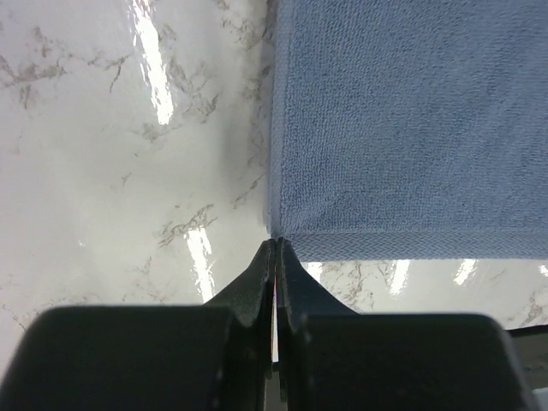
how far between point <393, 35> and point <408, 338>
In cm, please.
A string stretched from point <393, 35> to point <408, 338> would measure 13.4 centimeters.
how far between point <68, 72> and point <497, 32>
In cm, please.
A string stretched from point <68, 72> to point <497, 32> would measure 17.4 centimeters.
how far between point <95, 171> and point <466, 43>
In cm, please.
A string stretched from point <95, 171> to point <466, 43> would measure 17.3 centimeters.
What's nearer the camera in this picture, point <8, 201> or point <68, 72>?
Between point <8, 201> and point <68, 72>, the one closer to the camera is point <68, 72>.
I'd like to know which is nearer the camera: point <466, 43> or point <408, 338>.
Comparing point <466, 43> and point <408, 338>, the smaller distance from the camera belongs to point <408, 338>.
